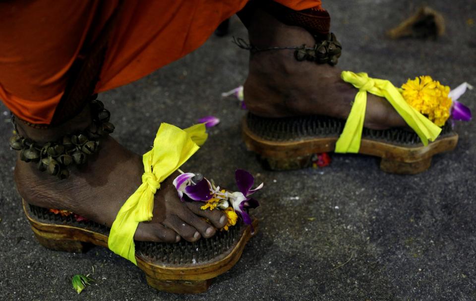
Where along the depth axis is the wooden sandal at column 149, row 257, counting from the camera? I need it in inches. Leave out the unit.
33.4
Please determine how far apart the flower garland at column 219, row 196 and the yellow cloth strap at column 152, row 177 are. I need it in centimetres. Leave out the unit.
7.8
